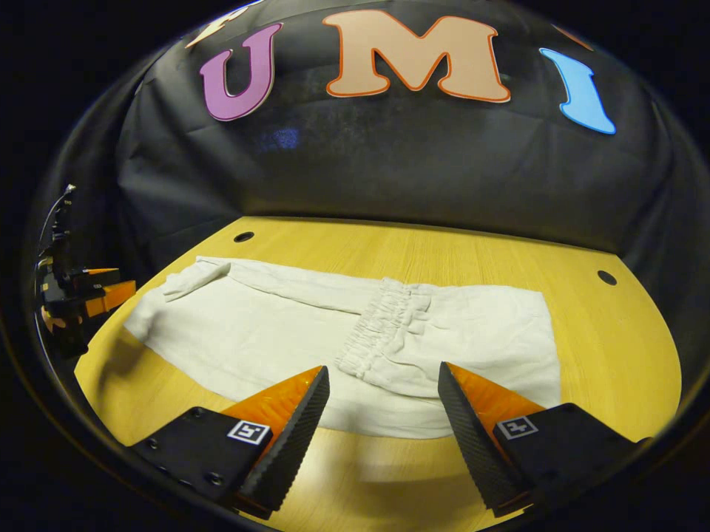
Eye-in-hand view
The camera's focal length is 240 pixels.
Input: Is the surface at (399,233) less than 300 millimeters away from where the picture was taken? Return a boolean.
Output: False
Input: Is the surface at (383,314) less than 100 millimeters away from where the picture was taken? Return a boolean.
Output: False
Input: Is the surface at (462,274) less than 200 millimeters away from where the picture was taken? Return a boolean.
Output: False
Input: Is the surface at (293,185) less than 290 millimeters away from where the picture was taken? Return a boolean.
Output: False
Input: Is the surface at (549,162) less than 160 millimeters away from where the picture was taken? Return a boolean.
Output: False
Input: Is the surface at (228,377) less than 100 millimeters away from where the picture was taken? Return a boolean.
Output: False
